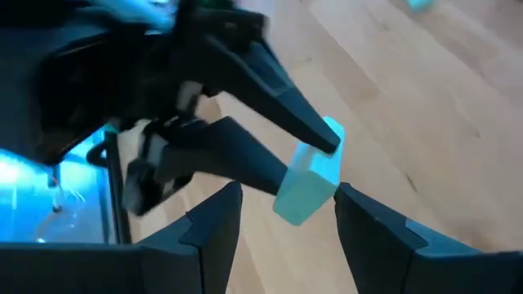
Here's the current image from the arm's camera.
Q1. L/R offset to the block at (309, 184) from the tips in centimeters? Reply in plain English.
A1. Maybe 1.0 cm right.

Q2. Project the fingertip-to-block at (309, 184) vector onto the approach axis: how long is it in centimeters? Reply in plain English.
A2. Close to 0.7 cm.

